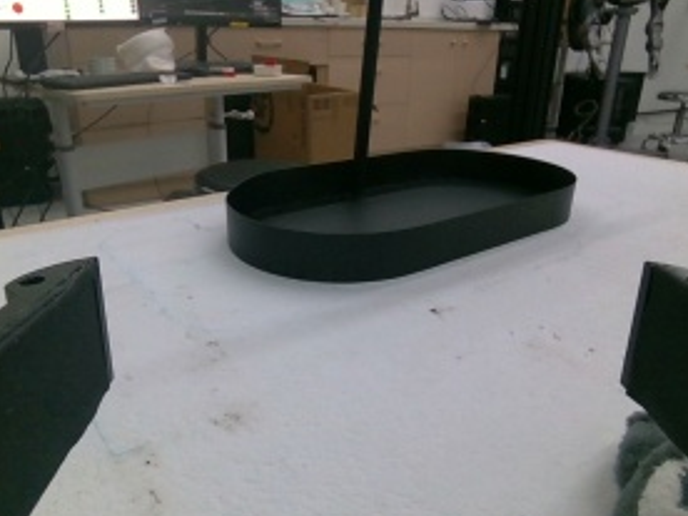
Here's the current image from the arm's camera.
Query: Estimate the distance between the camera and the tray at (x=382, y=253). (in centimeters) No need to be exact.
Result: Roughly 31cm
Query: Please report the distance between the lens and the point at (x=210, y=439). (in centimeters) No need to be exact.
Result: Roughly 19cm
Query: What depth does the camera see the point at (x=370, y=402) at in centimeters? No need to be exact.
Result: Roughly 21cm
Query: distance from camera to the point at (x=120, y=18) in centimeters? No need to be exact.
Result: Roughly 158cm
Query: Given the point at (x=61, y=115) and the point at (x=203, y=178), return the one closer to the camera.
Result: The point at (x=203, y=178)
Query: Measure how far the tray at (x=382, y=253) and the point at (x=210, y=439) are from each other. (in centimeters) No need to be exact.
Result: Roughly 15cm
Query: How far do you reckon the point at (x=669, y=120) is from the point at (x=370, y=402) in centimeters? No need to be exact.
Result: Roughly 455cm
Query: how far is the point at (x=203, y=178) from the point at (x=120, y=18) in real life
(in centimeters) No need to be exact.
Result: Roughly 70cm
